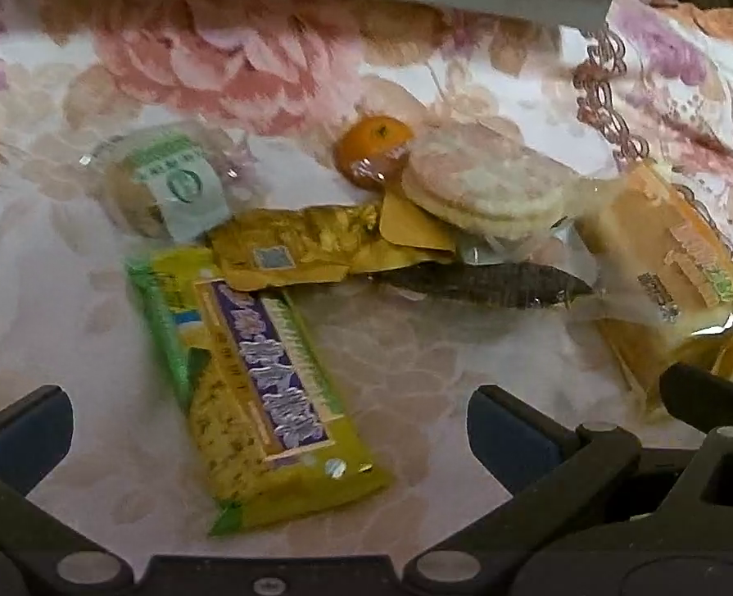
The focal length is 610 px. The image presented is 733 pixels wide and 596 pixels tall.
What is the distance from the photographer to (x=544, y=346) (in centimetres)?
24.8

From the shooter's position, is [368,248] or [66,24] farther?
[66,24]

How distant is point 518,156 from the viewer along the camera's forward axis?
0.259 metres

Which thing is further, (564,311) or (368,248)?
(564,311)

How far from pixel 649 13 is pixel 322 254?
1.303ft

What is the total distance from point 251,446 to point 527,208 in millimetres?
138

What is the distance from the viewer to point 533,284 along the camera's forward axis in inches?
8.92

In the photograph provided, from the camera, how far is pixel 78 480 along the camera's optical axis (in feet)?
0.512

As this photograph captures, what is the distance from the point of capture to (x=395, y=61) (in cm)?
33.5

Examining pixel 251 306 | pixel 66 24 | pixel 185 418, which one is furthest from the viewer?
pixel 66 24

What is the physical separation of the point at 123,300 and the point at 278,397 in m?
0.069

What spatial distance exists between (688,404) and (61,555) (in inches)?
7.01

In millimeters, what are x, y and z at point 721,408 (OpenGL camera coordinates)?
(107, -35, -160)

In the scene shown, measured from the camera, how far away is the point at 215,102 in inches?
11.56

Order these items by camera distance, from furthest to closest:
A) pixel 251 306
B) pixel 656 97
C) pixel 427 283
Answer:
1. pixel 656 97
2. pixel 427 283
3. pixel 251 306

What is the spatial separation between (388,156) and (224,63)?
0.106m

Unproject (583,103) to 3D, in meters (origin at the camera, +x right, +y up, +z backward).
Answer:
(0.157, 0.132, -0.399)

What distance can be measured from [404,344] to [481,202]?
2.44 inches

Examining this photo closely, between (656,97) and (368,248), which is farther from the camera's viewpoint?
(656,97)

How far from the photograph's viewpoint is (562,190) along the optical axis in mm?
243

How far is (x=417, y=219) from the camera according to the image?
24.3 centimetres

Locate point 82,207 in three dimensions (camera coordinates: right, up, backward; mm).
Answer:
(-117, 36, -232)

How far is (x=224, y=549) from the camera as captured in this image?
0.158 m
